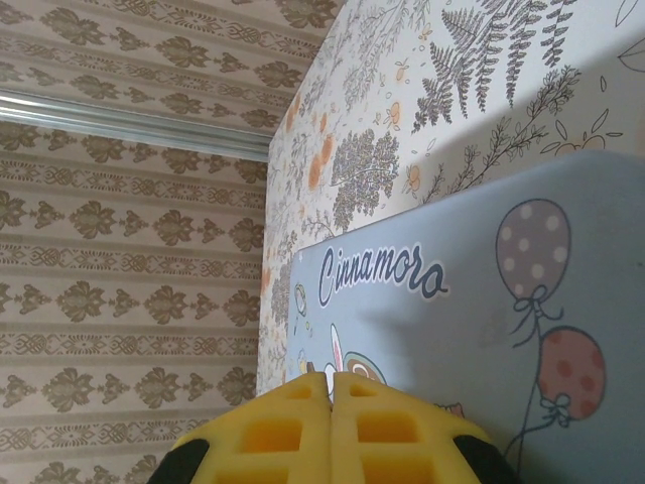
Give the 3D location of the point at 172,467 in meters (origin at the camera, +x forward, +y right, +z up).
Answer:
(0.057, -0.022, -0.033)

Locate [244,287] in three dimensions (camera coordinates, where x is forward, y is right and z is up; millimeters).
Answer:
(755, -155, -88)

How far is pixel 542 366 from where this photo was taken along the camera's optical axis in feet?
0.220

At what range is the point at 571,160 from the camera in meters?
0.067

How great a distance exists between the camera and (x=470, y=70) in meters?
0.201

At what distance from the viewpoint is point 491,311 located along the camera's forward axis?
7.8cm

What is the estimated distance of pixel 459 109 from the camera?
0.207 meters

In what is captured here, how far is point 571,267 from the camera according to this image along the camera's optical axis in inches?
2.54

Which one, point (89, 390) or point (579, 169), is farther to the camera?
point (89, 390)

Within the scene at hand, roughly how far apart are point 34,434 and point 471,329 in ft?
2.518

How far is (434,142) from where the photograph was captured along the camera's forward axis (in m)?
0.225

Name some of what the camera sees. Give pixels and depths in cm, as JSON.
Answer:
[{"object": "lid", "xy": [484, 304], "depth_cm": 8.0}, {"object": "wall", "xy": [122, 202], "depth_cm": 70.8}]

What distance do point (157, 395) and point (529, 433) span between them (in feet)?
2.381

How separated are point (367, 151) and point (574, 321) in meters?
0.264

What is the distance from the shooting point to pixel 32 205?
2.162 feet

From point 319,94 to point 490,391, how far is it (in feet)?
1.395

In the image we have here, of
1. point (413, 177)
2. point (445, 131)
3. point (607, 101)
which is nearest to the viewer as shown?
point (607, 101)

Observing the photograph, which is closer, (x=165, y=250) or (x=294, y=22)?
(x=294, y=22)
